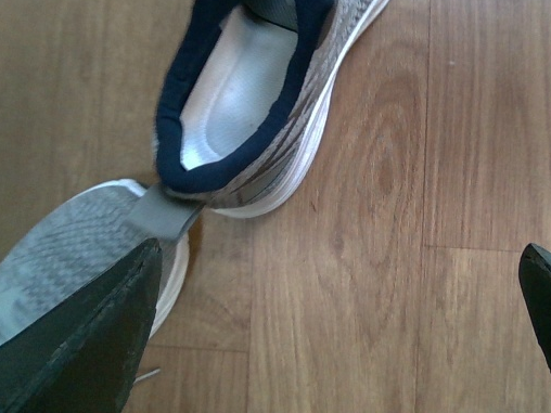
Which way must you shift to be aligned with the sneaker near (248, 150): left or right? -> left
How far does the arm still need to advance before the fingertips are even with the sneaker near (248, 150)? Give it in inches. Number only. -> 2.7
